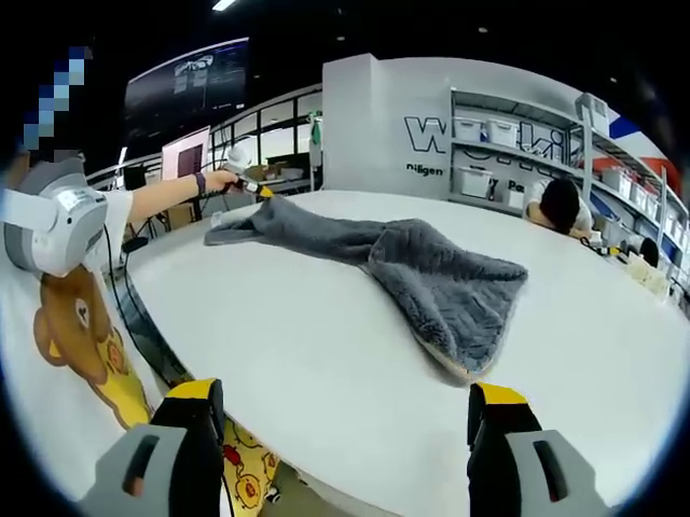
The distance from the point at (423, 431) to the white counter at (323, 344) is 11.6 centimetres.
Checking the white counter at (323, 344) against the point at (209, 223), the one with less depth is the white counter at (323, 344).
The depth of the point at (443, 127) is 201.0 centimetres.
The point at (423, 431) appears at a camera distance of 12.1 centimetres.
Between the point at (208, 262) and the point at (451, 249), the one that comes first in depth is the point at (451, 249).
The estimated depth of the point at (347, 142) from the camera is 256.2 centimetres.
